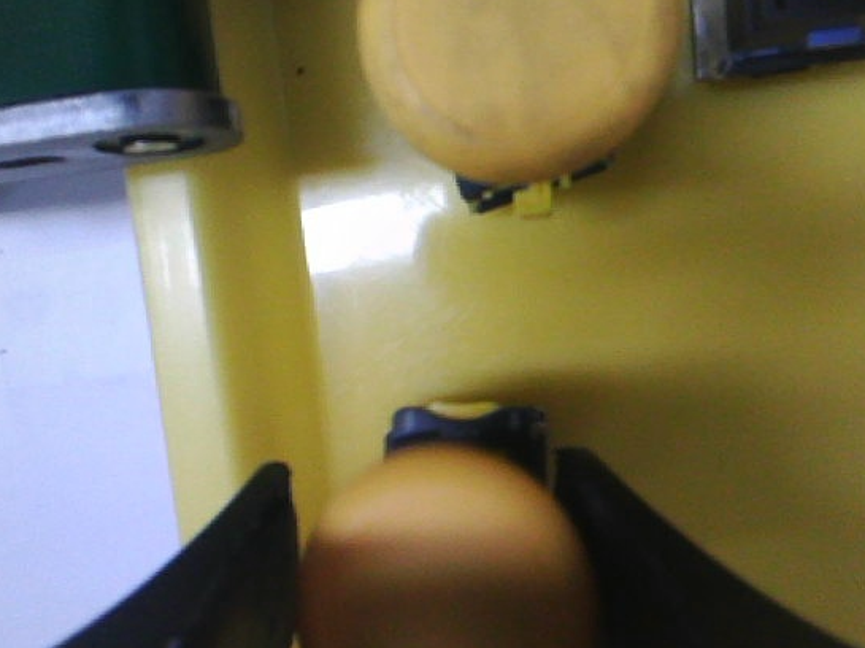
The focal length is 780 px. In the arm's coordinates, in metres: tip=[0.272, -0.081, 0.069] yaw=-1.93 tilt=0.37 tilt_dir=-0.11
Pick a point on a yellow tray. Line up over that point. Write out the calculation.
Yellow tray: at (741, 307)
Spot straight below the gripper: (437, 518)
Gap right in the image ≈ 0.061 m
Gap up in the image ≈ 0.029 m
Image right, in the arm's axes = (cos(yaw), sin(yaw)) = (cos(-1.93), sin(-1.93)) = (-0.352, -0.936)
Image up, in the arm's axes = (-sin(yaw), cos(yaw)) = (0.936, -0.352)
Move = gap right * image right + gap up * image up = 0.061 * (-0.352, -0.936) + 0.029 * (0.936, -0.352) = (0.006, -0.067) m
Goal = tip + move = (0.272, -0.081) + (0.006, -0.067) = (0.278, -0.148) m
Distance to move = sqrt(0.006^2 + (-0.067)^2) = 0.067 m
Lined up already (within 0.02 m)? 0.067 >= 0.02, so no
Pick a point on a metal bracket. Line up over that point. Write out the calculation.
Metal bracket: at (73, 140)
Spot straight below the gripper: (437, 518)
Gap right in the image ≈ -0.049 m
Gap up in the image ≈ 0.056 m
Image right, in the arm's axes = (cos(yaw), sin(yaw)) = (cos(-1.93), sin(-1.93)) = (-0.352, -0.936)
Image up, in the arm's axes = (-sin(yaw), cos(yaw)) = (0.936, -0.352)
Move = gap right * image right + gap up * image up = -0.049 * (-0.352, -0.936) + 0.056 * (0.936, -0.352) = (0.070, 0.026) m
Goal = tip + move = (0.272, -0.081) + (0.070, 0.026) = (0.342, -0.055) m
Distance to move = sqrt(0.070^2 + 0.026^2) = 0.075 m
Lined up already (within 0.02 m)? 0.075 >= 0.02, so no
